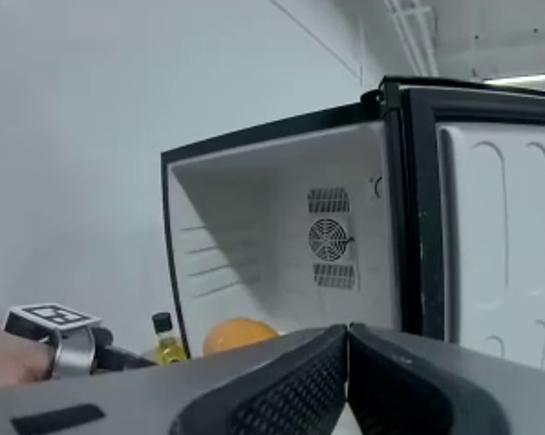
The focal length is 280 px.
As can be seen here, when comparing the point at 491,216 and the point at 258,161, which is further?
the point at 258,161

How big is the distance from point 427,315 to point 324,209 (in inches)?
13.04

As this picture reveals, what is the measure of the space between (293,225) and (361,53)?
6.931 ft

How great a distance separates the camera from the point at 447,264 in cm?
17.4

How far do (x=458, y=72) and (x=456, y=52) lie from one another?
1.077 feet

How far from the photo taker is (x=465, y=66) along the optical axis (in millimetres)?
3010

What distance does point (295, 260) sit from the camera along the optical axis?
0.554 meters

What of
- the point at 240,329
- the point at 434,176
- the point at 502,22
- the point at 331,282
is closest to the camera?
the point at 434,176

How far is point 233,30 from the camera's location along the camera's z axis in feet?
3.105

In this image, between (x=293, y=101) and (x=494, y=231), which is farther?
(x=293, y=101)

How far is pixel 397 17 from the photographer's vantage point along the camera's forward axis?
1.772 meters

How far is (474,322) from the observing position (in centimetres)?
18.1

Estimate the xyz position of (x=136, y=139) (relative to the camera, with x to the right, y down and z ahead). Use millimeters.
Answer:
(-367, -195, 718)

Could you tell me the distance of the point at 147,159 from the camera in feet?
2.449

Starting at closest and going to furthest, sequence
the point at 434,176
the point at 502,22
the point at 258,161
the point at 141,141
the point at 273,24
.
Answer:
the point at 434,176, the point at 258,161, the point at 141,141, the point at 273,24, the point at 502,22

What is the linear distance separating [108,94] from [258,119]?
0.580 meters

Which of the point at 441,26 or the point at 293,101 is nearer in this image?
the point at 293,101

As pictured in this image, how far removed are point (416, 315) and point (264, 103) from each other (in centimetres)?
109.3

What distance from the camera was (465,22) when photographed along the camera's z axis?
2.389 meters

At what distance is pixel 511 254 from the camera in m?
0.176

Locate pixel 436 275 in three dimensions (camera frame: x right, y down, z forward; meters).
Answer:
(0.113, 0.044, 0.172)

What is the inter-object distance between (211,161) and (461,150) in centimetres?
32.1

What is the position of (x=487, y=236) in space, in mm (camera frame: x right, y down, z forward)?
(168, 20, 177)
